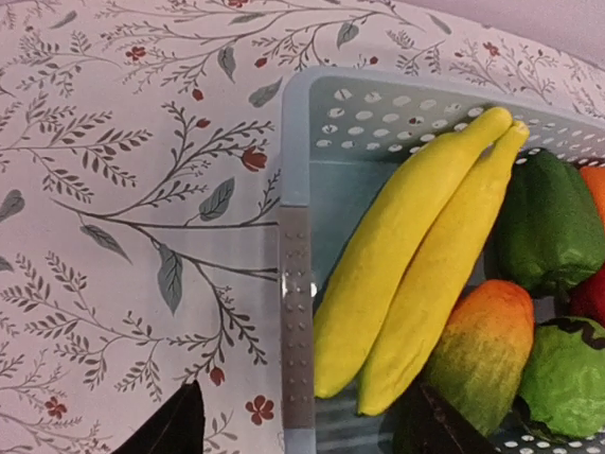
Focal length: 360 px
(1) Could you tell me how far apart the mango seen at (484,342) and the point at (33,169) really are?
Solution: 29.6 cm
(2) Is the gap between the camera and the point at (146,53) smaller than 40 cm?
Solution: Yes
(3) Need depth of the round green ball seen at (569,380) from the camera.
Solution: 14.4 cm
(4) How far apart, point to point, are the point at (585,67) and the green pepper seen at (548,225)?
Solution: 31.1 cm
(5) Measure the straight-line distance from the round green ball seen at (569,380) to the point at (257,184).
Solution: 21.4 cm
(6) Can you tell how far the green pepper seen at (548,225) is from the camera?
Solution: 17.7 cm
